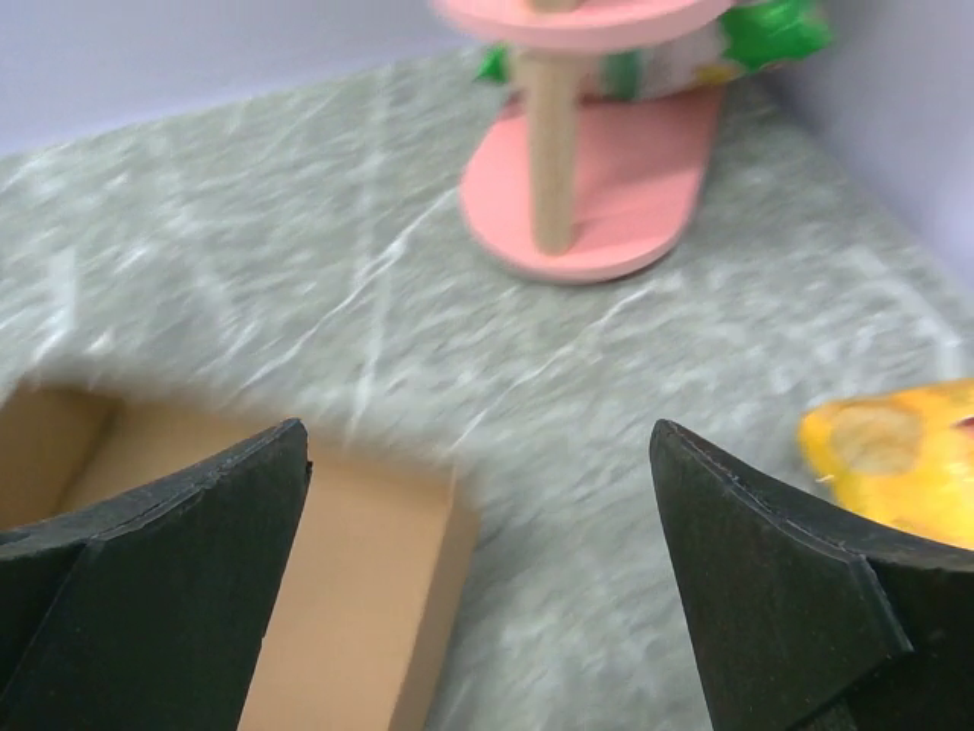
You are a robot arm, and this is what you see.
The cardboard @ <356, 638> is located 224 millimetres from the end effector's fingertips.
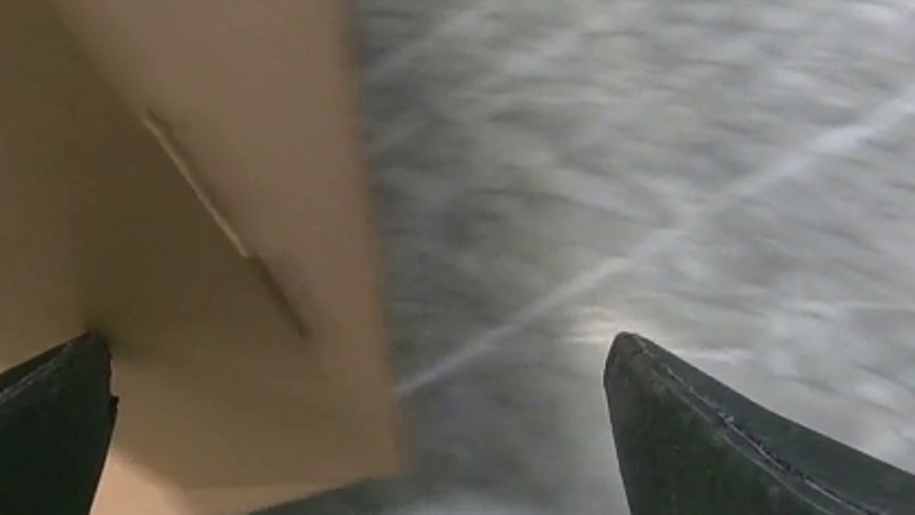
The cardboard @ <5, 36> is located 75 millimetres from the end effector's fingertips.
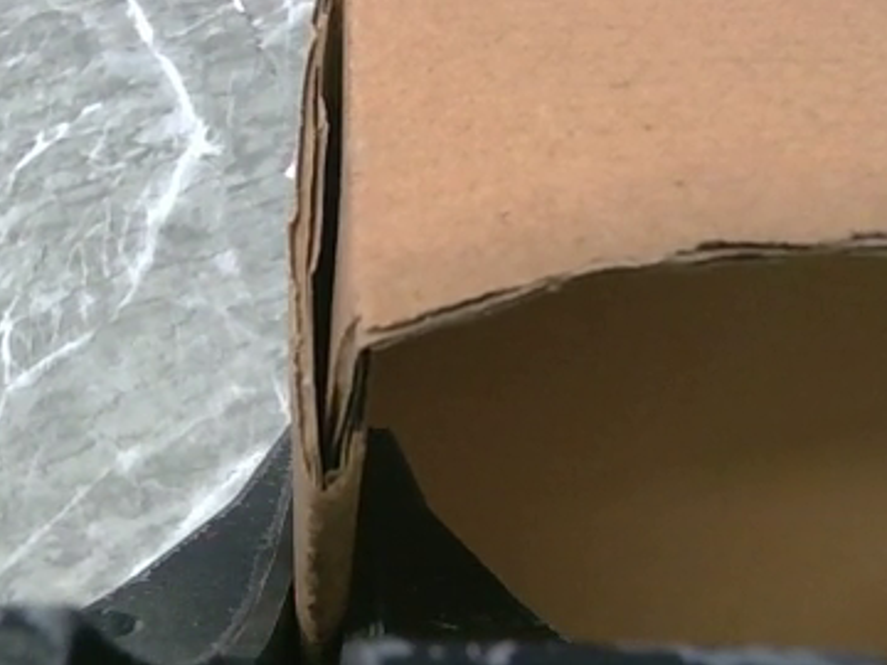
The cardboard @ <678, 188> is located 81 millimetres from the end effector's fingertips.
